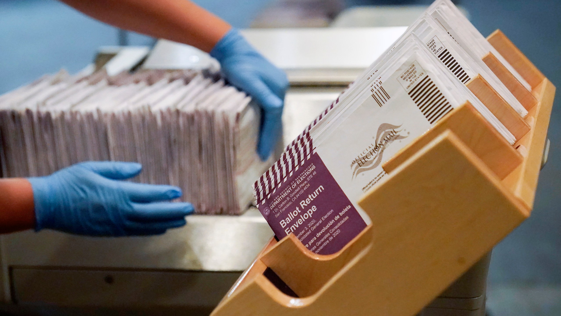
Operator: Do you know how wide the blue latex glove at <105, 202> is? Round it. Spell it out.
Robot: nine centimetres
